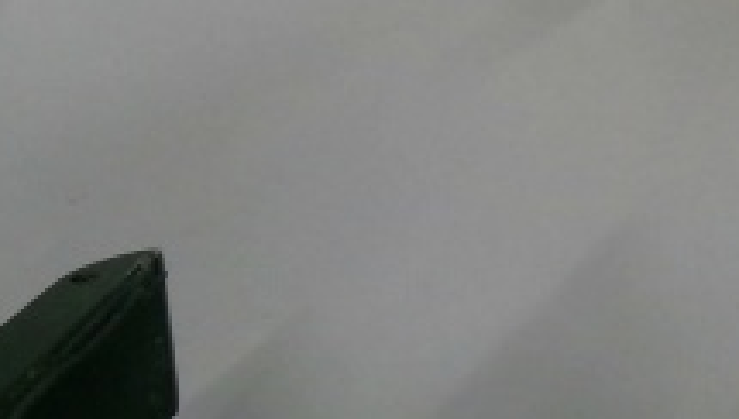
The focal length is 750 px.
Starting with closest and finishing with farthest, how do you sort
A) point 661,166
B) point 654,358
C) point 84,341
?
point 84,341 → point 654,358 → point 661,166

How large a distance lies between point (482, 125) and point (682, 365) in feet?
0.20

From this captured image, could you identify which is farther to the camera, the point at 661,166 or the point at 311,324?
the point at 661,166

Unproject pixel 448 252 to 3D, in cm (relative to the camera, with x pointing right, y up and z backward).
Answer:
(1.4, -0.8, -13.4)

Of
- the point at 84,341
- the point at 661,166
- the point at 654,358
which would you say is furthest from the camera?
the point at 661,166

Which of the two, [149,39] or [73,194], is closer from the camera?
[73,194]

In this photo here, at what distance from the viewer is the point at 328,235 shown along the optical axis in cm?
13.5

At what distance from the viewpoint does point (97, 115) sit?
147mm

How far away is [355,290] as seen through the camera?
13.0cm

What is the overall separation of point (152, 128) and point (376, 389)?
6.7cm

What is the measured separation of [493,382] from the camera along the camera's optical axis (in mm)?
121

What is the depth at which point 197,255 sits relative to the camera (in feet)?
0.43

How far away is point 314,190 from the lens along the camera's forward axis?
0.14 metres

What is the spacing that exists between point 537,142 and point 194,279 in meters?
0.07

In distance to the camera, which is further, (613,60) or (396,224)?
(613,60)

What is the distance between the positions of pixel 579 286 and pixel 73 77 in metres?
0.11

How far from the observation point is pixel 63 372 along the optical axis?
6.7 centimetres

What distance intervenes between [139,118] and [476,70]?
0.07 m

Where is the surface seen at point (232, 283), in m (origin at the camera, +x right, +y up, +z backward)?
(-0.023, -0.013, -0.129)

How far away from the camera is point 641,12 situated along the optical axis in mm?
170

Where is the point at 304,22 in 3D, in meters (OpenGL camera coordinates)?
(-0.014, 0.040, -0.163)

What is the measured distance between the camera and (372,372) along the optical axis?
0.12 metres
